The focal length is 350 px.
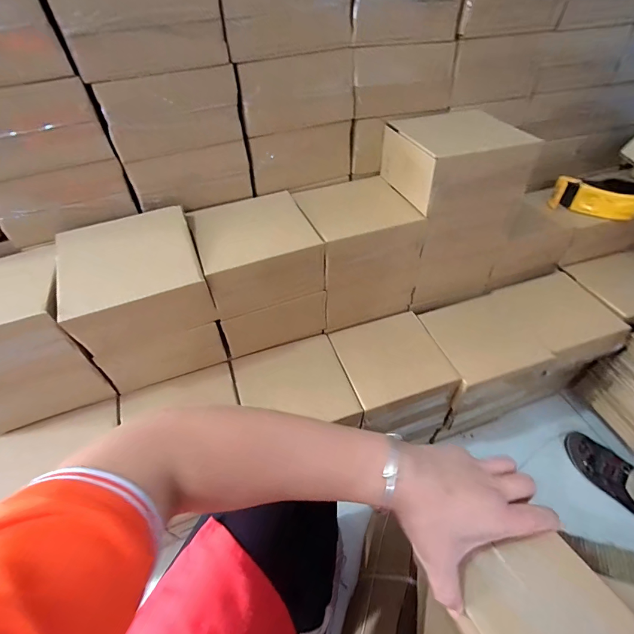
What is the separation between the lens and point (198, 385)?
65.0 centimetres

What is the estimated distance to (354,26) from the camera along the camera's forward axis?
55.1cm

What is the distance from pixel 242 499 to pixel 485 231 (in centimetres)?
64.6

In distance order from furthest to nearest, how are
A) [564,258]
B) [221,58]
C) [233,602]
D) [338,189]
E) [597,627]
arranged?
[564,258]
[338,189]
[221,58]
[233,602]
[597,627]

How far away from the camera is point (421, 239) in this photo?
65.3cm

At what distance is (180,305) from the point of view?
534mm

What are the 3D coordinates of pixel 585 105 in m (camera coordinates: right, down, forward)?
(0.611, -0.481, 0.798)

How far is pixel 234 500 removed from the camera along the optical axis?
0.27 metres

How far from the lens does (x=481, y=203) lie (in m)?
0.64

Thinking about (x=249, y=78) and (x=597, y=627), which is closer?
(x=597, y=627)

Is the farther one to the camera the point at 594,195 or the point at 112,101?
the point at 594,195

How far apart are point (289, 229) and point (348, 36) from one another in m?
0.32

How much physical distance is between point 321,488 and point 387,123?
64.6 cm

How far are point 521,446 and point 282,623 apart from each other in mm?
748

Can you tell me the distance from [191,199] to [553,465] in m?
1.00

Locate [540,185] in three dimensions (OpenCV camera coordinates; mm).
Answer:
(556, -328, 873)

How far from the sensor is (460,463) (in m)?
0.32

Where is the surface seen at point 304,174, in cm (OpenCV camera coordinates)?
(-2.6, -28.3, 69.8)

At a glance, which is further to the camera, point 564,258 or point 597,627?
point 564,258

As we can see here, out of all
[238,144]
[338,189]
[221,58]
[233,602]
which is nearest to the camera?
[233,602]

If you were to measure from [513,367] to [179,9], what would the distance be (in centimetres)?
77.5

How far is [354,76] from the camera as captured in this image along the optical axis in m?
0.60

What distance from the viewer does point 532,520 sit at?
29.6 centimetres
